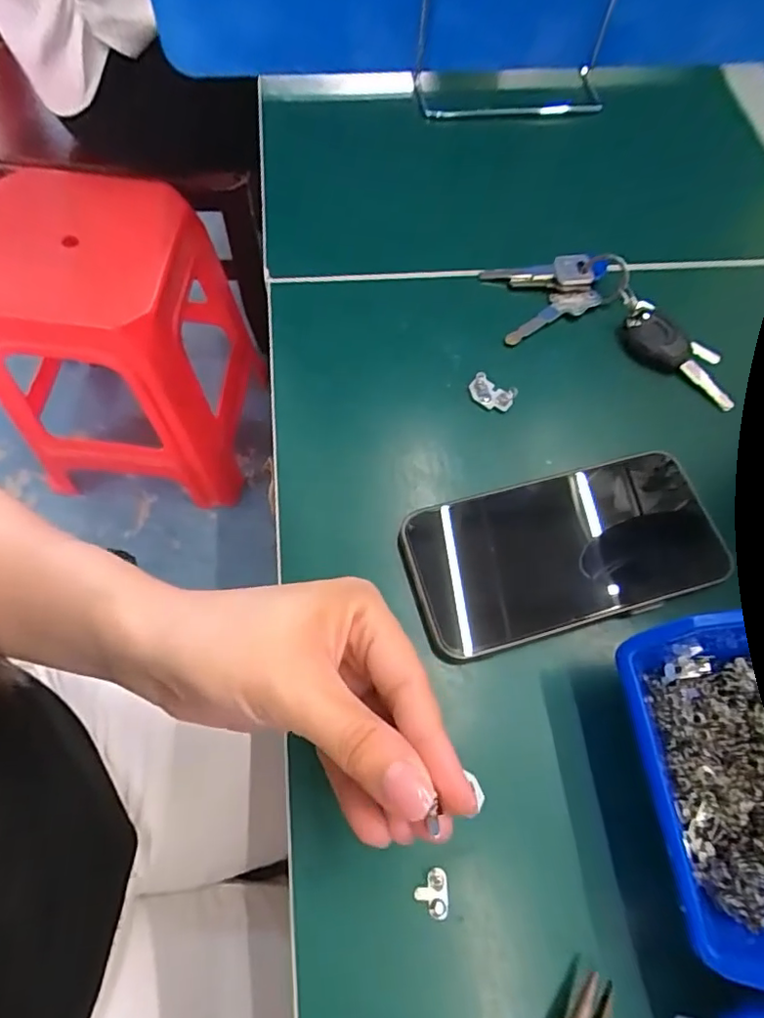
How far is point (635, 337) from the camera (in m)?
0.343
